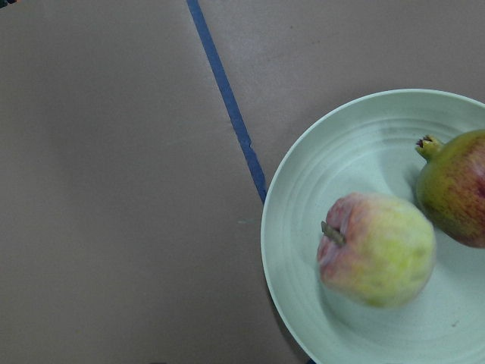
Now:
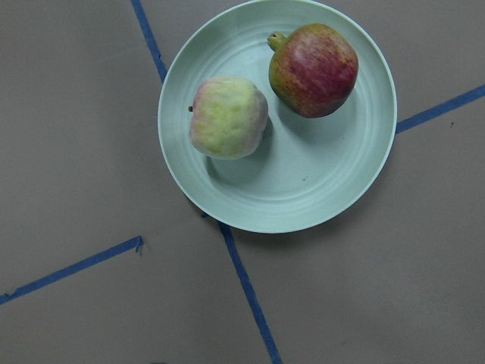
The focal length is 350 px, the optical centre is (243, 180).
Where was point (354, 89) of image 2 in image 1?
out of view
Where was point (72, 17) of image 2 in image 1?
[131, 85]
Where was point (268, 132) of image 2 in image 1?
hidden
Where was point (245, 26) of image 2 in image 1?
[372, 119]
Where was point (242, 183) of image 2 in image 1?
[367, 326]
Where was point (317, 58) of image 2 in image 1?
out of view
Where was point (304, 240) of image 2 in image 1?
out of view
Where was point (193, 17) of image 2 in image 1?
[294, 99]
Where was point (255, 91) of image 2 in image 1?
[424, 218]
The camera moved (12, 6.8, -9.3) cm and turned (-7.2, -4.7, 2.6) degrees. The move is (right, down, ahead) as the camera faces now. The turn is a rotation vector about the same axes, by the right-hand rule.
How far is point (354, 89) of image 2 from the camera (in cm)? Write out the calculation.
Match in image 1: out of view, so can't triangulate
Depth ≈ 33.9 cm
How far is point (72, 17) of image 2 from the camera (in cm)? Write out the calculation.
Match in image 1: (131, 85)
Lens distortion: small
Corrected for the turn = (131, 85) rotated by (7.2, 4.7, -2.6) degrees = (153, 43)
Shift in x = 153 - 72 = 81 px
Pixels from centre = 153 - 243 = -90 px
Depth = (focal length × move right - pixels from centre × move ahead) / shift = (350 × 12 - (-90) × (-9.3)) / 81 = (4200 - 837) / 81 = 3363 / 81 = 41.5 cm
